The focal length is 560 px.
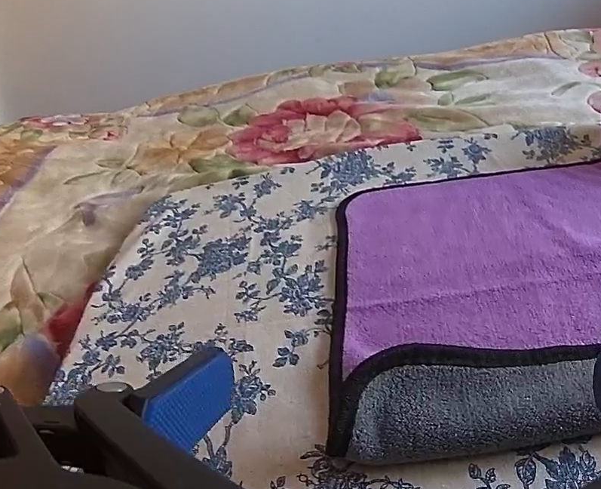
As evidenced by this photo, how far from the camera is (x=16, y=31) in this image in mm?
1675

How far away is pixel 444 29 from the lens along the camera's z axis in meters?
1.649

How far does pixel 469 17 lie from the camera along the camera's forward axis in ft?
5.326

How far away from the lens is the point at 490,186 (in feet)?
1.611

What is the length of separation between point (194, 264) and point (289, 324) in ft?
0.438

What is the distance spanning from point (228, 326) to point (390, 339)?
117mm

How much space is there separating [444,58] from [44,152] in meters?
0.699

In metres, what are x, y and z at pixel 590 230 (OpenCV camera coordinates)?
(0.223, -0.010, 0.394)

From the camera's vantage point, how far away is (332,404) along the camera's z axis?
0.300 m

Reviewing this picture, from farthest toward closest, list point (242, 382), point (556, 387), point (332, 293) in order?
point (332, 293), point (242, 382), point (556, 387)

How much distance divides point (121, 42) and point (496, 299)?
1.686 m

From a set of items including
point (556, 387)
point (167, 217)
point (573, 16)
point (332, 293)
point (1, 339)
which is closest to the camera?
point (556, 387)

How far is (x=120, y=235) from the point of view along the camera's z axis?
1.960 feet

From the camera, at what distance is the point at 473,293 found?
1.170 ft

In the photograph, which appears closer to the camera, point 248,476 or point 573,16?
point 248,476

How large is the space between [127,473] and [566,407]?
8.74 inches

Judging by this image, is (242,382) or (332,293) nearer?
(242,382)

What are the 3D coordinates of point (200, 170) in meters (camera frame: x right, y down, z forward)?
(-0.132, -0.094, 0.721)

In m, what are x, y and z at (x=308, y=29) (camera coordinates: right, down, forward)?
(0.008, -0.666, 1.671)

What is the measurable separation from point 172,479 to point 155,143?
2.695 feet

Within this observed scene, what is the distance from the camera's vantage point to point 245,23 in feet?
5.467

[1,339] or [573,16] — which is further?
[573,16]

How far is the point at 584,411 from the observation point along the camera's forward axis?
0.765ft
